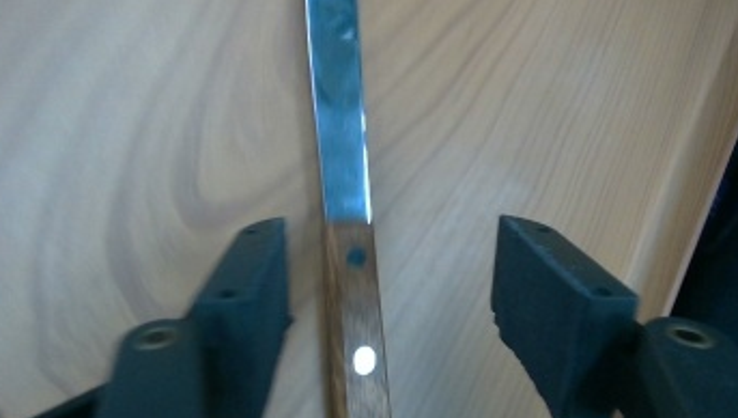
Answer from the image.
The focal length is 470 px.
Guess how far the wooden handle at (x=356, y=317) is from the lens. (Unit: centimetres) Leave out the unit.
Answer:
12.4
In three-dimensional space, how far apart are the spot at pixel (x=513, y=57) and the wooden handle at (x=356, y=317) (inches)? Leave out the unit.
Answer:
4.0
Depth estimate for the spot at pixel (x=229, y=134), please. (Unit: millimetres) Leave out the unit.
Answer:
124
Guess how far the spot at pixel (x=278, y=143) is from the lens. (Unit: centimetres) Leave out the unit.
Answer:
12.8
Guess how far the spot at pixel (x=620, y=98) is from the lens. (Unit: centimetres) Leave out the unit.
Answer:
17.4
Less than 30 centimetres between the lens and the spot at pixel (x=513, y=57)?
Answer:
Yes
